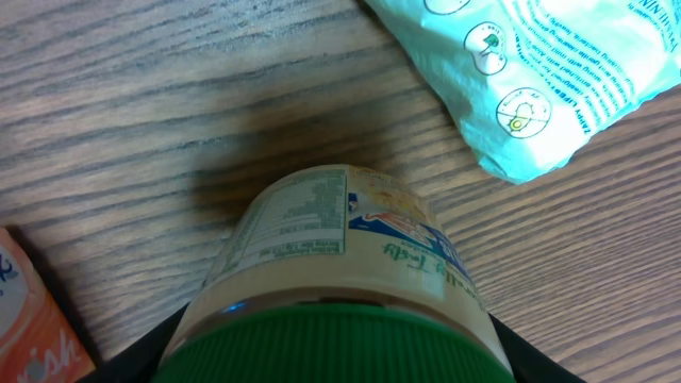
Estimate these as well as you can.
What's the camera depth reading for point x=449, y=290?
2.6 inches.
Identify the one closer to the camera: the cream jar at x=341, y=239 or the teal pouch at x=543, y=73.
The cream jar is closer.
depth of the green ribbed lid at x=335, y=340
Around 2.0 inches.
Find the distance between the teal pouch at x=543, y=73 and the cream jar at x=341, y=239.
~2.7 inches
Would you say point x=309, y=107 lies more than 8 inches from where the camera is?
No
